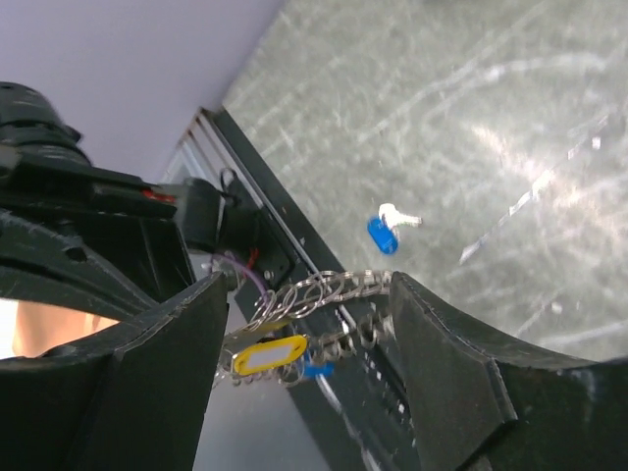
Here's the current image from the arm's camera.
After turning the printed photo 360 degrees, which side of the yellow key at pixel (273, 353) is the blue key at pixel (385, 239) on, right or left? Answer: right
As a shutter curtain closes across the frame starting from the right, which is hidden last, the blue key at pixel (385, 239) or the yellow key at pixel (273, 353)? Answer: the yellow key
